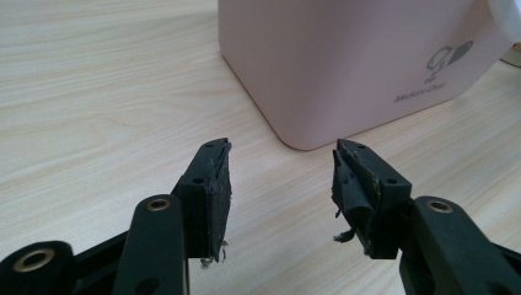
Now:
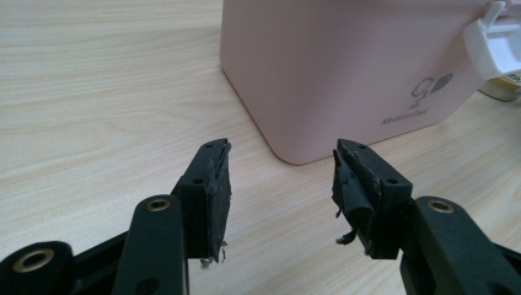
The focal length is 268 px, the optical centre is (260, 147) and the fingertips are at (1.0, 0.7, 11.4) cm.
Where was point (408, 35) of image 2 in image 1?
out of view
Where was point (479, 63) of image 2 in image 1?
[506, 25]
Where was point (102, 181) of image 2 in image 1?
[104, 178]
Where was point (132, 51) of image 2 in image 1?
[128, 42]
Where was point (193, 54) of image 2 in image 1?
[191, 42]
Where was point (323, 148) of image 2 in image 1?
[330, 134]
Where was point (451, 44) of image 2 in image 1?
[471, 7]
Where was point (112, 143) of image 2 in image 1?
[112, 139]
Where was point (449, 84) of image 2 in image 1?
[468, 52]
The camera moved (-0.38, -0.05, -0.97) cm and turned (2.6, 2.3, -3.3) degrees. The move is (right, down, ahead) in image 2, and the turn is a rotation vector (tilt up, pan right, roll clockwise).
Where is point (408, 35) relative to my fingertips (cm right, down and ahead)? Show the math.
Same point in image 1: out of view, so can't triangulate
Depth by eye ~ 13.4 cm
Right of the camera = (x - centre x) * depth / focal length = (408 - 260) * 13.4 / 268 = 7.4 cm
Down from the camera = (y - centre y) * depth / focal length = (35 - 147) * 13.4 / 268 = -5.6 cm
Offset = (right, down, depth) - fingertips = (7.4, -5.6, 13.4) - (1.0, 0.7, 11.4) = (6.4, -6.3, 2.0) cm
Between the fingers? no
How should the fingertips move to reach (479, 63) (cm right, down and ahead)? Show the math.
Same point in image 1: (506, 25)
Lens distortion: small, but the shift is too small to rely on once the turn is undone
Depth by eye ~ 14.6 cm
Right of the camera ~ 12.1 cm
Down from the camera ~ -4.7 cm
Offset = (right, down, depth) - fingertips = (12.1, -4.7, 14.6) - (1.0, 0.7, 11.4) = (11.1, -5.4, 3.2) cm
Between the fingers? no
